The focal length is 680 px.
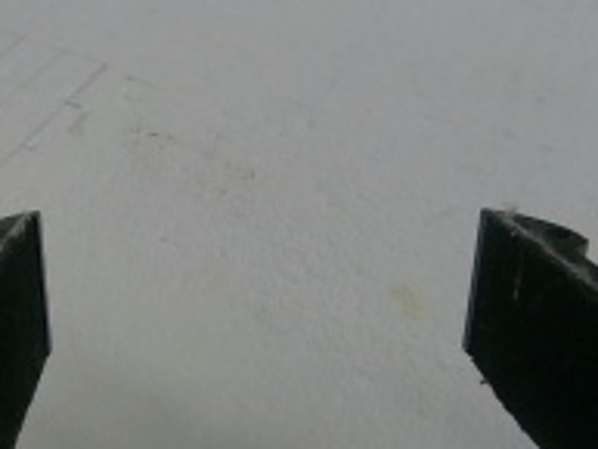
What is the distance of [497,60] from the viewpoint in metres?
0.248

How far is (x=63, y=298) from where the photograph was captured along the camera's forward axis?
0.551 ft

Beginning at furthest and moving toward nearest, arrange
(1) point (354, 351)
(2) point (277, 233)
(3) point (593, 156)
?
(3) point (593, 156) > (2) point (277, 233) > (1) point (354, 351)

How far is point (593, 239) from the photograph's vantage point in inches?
7.71

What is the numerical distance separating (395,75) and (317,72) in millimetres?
26

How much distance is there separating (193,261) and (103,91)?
81mm

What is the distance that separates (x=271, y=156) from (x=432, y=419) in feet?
0.299

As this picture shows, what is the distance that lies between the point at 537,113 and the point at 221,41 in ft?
0.359

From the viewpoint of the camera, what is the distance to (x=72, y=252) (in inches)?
7.01

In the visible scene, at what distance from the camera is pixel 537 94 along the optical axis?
237 millimetres

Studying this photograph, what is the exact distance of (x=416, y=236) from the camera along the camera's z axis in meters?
0.191

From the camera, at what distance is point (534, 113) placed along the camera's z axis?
230 millimetres

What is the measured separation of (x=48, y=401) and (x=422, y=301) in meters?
0.095

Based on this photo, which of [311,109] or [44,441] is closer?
[44,441]

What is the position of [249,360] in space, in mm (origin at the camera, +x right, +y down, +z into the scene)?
(-12, 33, 161)

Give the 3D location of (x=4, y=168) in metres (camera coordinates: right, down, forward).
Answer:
(-0.091, -0.017, 0.197)

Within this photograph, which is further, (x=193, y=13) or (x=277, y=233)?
(x=193, y=13)

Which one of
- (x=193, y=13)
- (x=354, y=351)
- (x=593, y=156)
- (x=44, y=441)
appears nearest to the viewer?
(x=44, y=441)

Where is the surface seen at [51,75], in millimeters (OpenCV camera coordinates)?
(-88, -53, 229)

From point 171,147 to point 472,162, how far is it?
0.091 m

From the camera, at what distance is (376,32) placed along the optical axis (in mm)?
255

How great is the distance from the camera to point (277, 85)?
23.2 cm

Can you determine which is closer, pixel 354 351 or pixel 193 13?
pixel 354 351
